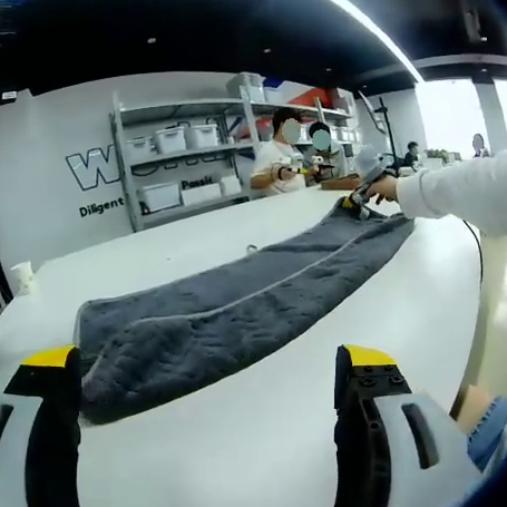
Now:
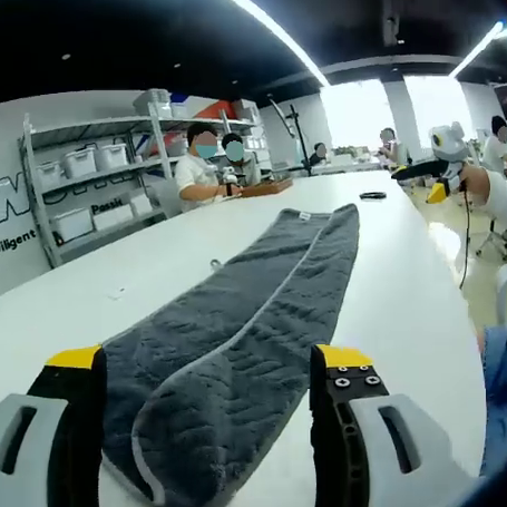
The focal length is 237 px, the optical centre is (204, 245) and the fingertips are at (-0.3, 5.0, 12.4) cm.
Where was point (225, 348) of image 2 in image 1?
[196, 317]
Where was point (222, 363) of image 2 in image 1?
[183, 326]
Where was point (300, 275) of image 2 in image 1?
[308, 274]
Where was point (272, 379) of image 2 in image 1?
[208, 352]
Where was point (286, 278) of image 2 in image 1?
[295, 273]
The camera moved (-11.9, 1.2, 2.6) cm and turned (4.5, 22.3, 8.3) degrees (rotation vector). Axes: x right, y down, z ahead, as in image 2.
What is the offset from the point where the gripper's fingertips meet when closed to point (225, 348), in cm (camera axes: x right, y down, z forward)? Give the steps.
In image 1: (196, 317)
Lens distortion: small
With the camera's turn undone = (196, 317) rotated by (-4.5, -22.3, -8.3) degrees = (110, 353)
Disparity in x = 110 - 225 = -115 px
Pixels from centre = 110 - 204 = -94 px
Depth = (focal length · move right - pixels from centre · move ahead) / disparity = (237 · (-11.9) - (-94) · 2.6) / (-115) = (-2820.3 - (-244.4)) / (-115) = -2575.9 / (-115) = 22.4 cm
Right of the camera ≈ 2.1 cm
Down from the camera ≈ 10.4 cm
Offset = (right, down, depth) - fingertips = (2.1, 10.4, 22.4) - (-0.3, 5.0, 12.4) = (2.4, 5.4, 10.0) cm
Is that point where the fingertips would close? no
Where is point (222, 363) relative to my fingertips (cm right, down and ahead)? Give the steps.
In image 1: (183, 326)
Lens distortion: noticeable, but triangulation still works here
With the camera's turn undone = (183, 326) rotated by (-4.5, -22.3, -8.3) degrees = (95, 368)
Disparity in x = 95 - 222 = -127 px
Pixels from centre = 95 - 204 = -109 px
Depth = (focal length · move right - pixels from centre · move ahead) / disparity = (237 · (-11.9) - (-109) · 2.6) / (-127) = (-2820.3 - (-283.4)) / (-127) = -2536.9 / (-127) = 20.0 cm
Right of the camera ≈ 1.6 cm
Down from the camera ≈ 11.0 cm
Offset = (right, down, depth) - fingertips = (1.6, 11.0, 20.0) - (-0.3, 5.0, 12.4) = (1.9, 6.0, 7.6) cm
Is that point where the fingertips would close? no
